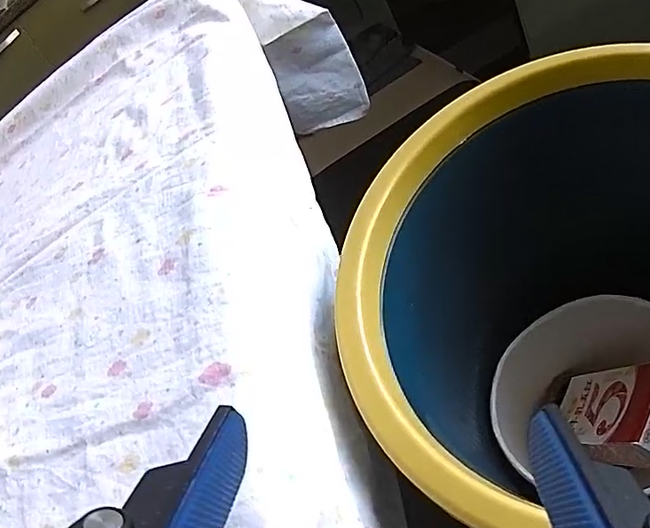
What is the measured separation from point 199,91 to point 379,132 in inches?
42.96

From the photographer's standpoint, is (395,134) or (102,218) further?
(395,134)

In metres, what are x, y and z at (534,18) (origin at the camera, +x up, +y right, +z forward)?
(0.415, 0.338, 0.795)

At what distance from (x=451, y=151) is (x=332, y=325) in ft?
0.335

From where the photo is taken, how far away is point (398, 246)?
23.4 centimetres

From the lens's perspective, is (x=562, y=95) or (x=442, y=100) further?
(x=442, y=100)

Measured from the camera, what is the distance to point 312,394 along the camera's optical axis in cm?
16.7

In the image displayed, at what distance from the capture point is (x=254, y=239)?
0.641 ft

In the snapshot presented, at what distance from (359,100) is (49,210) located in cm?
33.5

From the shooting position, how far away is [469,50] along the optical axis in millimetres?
1128

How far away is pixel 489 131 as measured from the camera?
0.251 meters

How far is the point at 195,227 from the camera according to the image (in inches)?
8.12

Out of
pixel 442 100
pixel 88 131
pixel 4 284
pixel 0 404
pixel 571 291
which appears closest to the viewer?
pixel 0 404

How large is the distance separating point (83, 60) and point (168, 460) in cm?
37.7

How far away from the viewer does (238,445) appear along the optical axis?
0.115 m

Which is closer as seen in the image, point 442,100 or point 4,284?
point 4,284

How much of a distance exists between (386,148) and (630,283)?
1026 millimetres

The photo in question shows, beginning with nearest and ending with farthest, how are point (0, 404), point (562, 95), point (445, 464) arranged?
point (445, 464)
point (0, 404)
point (562, 95)

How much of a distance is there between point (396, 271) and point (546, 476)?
0.472 feet

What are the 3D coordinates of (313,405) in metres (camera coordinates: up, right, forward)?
(-0.043, -0.004, 0.163)

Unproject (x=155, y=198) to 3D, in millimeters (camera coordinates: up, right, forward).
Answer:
(30, -76, 236)

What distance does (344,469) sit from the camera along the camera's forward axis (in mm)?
158

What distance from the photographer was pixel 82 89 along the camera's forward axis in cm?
39.7
